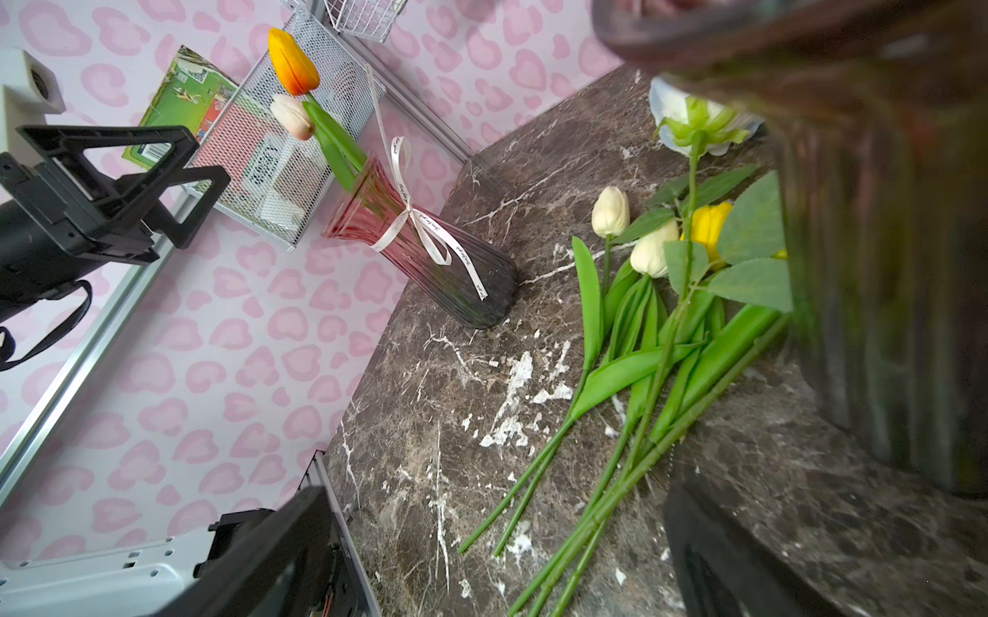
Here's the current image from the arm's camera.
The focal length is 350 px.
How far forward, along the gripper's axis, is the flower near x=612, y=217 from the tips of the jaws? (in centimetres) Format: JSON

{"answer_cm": 26.7}

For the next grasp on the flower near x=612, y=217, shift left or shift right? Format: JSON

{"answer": "right"}

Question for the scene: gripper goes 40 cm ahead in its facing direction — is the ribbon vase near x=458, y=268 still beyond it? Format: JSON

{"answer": false}

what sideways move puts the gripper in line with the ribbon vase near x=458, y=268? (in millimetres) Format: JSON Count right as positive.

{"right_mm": -39}

